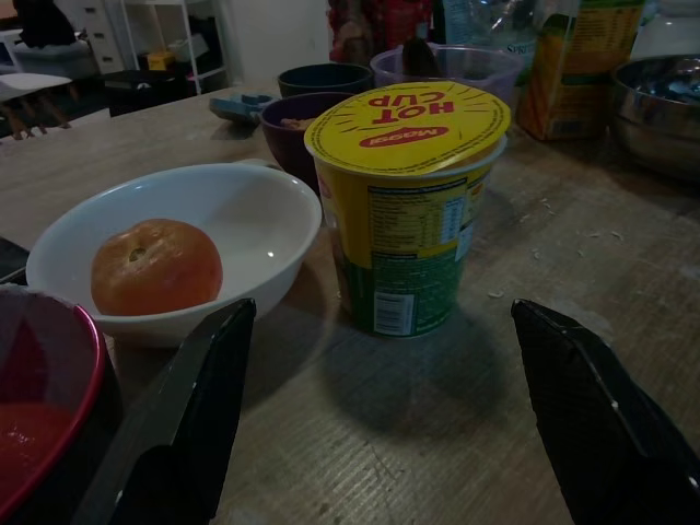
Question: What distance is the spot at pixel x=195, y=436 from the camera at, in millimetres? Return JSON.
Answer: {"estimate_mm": 67}

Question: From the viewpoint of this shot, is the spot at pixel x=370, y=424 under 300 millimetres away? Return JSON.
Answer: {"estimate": true}

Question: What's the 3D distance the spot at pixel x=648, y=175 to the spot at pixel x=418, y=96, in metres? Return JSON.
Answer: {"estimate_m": 0.290}

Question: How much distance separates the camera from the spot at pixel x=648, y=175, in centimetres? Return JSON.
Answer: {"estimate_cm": 40.0}

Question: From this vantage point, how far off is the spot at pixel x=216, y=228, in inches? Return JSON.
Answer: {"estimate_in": 12.7}

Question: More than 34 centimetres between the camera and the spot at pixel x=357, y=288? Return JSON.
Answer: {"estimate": false}

